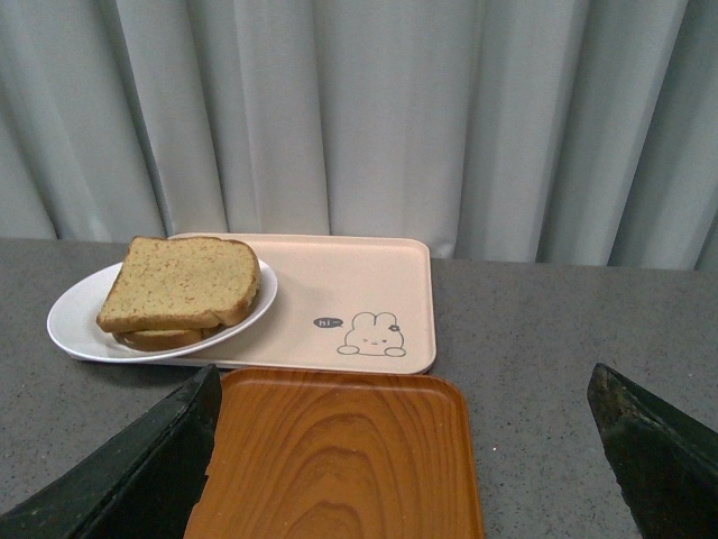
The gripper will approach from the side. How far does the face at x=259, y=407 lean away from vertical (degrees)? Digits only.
90
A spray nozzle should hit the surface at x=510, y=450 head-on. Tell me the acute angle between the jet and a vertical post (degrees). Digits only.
0
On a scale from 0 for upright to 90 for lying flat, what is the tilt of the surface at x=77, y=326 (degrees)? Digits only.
65
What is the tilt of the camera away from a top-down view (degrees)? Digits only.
58
